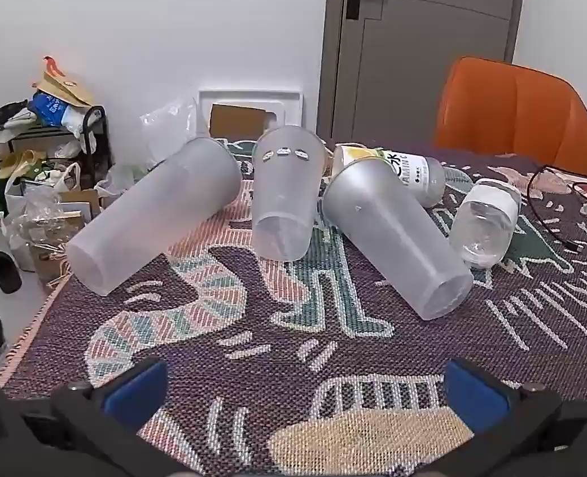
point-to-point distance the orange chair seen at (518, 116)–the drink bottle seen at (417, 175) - 62.6 cm
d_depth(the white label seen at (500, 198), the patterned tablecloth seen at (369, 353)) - 8.6 cm
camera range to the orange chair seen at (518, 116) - 87.1 cm
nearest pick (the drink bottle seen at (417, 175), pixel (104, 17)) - the drink bottle seen at (417, 175)
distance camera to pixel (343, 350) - 29.2 cm
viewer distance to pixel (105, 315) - 30.7 cm
